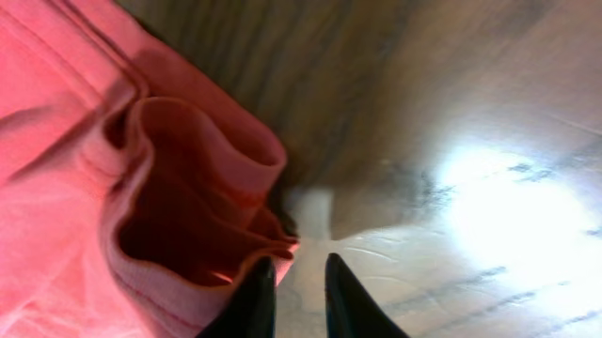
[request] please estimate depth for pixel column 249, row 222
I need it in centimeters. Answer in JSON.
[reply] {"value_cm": 10.3}
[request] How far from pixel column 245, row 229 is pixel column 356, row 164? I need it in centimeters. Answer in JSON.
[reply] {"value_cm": 4.3}
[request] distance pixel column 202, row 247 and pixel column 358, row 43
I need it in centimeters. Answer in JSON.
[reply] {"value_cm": 8.1}
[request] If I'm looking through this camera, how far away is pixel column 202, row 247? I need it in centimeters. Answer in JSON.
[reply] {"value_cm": 10.4}
